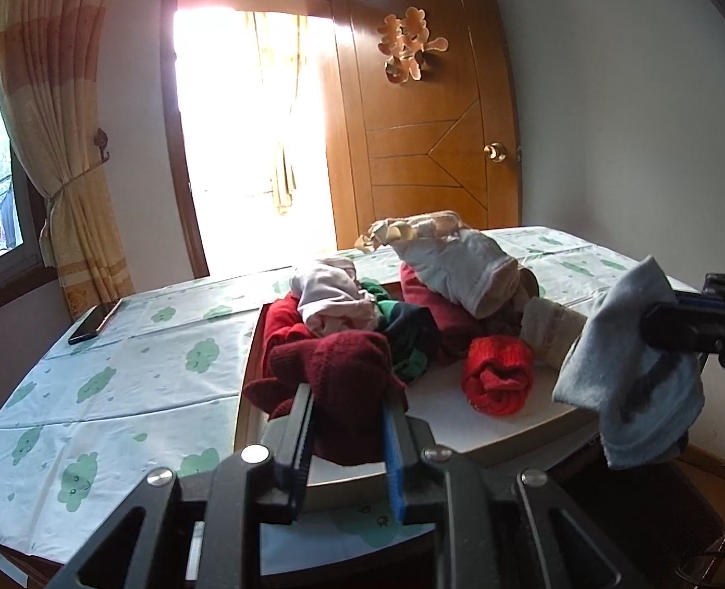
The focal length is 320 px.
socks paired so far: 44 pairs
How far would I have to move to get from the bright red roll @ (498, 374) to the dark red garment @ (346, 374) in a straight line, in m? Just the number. 0.137
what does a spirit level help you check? it helps you check whether a surface is perfectly horizontal or vertical.
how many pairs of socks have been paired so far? 44 pairs of socks have been paired so far.
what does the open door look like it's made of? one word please wood
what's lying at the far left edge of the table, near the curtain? it's a phone.
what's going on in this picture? a gripper is holding a dark red piece of fabric over a shallow box of bundled clothes on a table, while another gripper at the right holds a light grey-blue cloth.
